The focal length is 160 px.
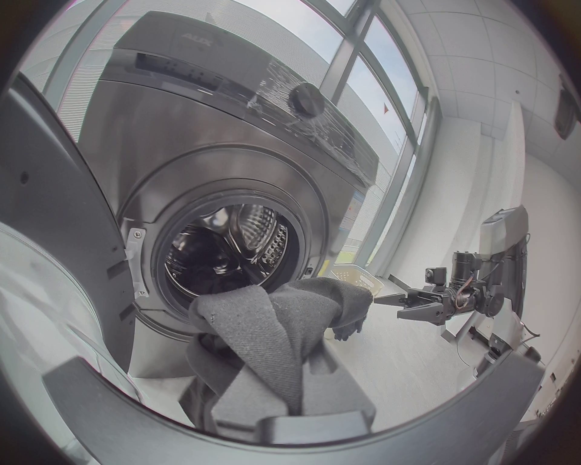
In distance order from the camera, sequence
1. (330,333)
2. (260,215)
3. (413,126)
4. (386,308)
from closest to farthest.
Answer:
1. (260,215)
2. (330,333)
3. (386,308)
4. (413,126)

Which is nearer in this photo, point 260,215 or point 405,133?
point 260,215

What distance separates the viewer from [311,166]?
0.899 ft

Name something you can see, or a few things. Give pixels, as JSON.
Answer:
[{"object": "cloth", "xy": [272, 326]}]

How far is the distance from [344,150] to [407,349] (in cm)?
134.8

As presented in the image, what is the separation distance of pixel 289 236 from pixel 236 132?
25.3 centimetres

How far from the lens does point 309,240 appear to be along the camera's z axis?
37.4 centimetres

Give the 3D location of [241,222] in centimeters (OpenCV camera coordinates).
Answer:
(-18.3, -3.6, 57.1)

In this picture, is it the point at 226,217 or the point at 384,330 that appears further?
the point at 384,330

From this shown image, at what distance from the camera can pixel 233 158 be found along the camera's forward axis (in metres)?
0.20

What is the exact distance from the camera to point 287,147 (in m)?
0.23

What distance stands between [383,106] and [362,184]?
156.7cm

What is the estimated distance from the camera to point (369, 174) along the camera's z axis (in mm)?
368

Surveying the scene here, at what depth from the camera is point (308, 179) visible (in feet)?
0.94

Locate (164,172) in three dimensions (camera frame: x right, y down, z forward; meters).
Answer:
(-0.162, -0.078, 0.162)

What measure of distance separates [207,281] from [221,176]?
36.5 centimetres

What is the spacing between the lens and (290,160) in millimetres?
250

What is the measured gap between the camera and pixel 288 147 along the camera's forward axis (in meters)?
0.23
